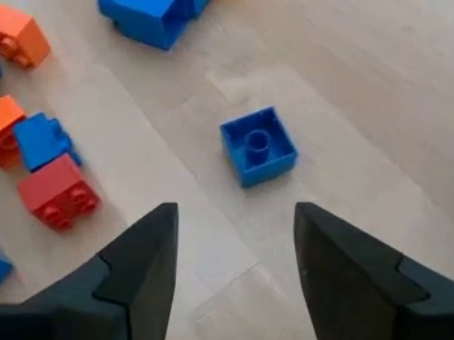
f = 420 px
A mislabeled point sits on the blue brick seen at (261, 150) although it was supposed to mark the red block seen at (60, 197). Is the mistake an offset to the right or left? right
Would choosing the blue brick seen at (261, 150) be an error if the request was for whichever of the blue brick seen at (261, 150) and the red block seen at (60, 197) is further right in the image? no
